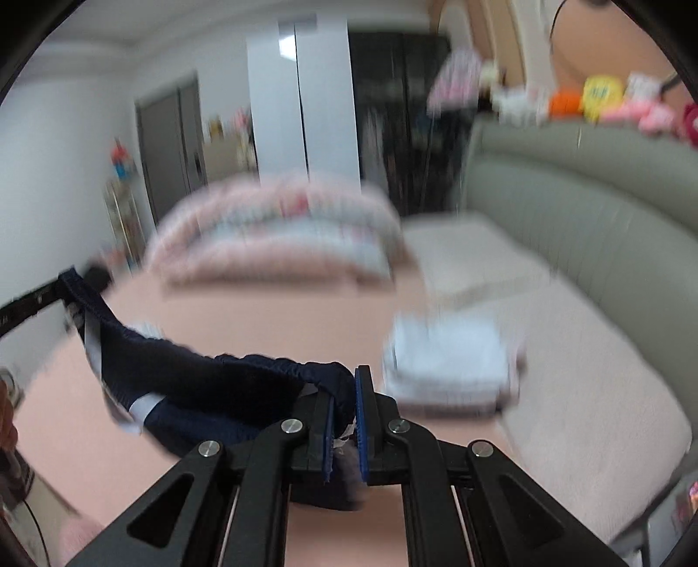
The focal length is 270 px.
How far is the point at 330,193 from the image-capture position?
0.835 metres

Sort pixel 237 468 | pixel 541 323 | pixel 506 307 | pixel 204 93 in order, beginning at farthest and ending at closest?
pixel 204 93 → pixel 506 307 → pixel 541 323 → pixel 237 468

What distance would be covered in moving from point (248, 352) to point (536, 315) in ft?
2.430

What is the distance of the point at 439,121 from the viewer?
5.716 ft

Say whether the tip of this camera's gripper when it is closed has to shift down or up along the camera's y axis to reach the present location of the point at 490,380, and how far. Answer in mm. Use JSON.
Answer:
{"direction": "down", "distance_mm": 95}

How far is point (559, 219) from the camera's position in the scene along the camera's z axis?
701 mm

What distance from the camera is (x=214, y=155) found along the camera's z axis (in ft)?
6.109

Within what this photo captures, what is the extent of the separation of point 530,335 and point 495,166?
0.946 meters

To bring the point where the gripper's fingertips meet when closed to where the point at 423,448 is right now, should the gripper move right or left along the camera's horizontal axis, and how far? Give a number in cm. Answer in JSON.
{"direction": "right", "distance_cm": 2.0}

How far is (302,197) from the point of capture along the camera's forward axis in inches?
32.84

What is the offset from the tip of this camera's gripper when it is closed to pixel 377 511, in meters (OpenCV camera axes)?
(0.039, 0.269, 0.182)

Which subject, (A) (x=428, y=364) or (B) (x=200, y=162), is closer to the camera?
(A) (x=428, y=364)

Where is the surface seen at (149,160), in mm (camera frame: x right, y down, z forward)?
(-2254, -1600, 2149)

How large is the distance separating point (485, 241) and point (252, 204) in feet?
2.976

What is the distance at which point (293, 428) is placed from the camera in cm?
7.9

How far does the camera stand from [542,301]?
2.019 feet

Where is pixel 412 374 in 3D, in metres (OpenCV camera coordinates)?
(0.104, 0.120, 0.436)

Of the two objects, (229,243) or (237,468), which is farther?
(229,243)

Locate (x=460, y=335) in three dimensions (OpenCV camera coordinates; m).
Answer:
(0.201, 0.060, 0.466)

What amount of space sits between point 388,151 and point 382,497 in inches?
84.97

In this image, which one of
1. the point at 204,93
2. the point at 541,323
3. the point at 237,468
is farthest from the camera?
the point at 204,93

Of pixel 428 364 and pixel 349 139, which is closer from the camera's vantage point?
pixel 428 364

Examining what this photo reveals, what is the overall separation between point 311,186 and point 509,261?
725 millimetres

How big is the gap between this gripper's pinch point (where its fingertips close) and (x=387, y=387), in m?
0.356

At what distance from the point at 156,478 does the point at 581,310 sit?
105.0cm

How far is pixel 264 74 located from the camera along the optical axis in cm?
161.0

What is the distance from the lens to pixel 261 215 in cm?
86.5
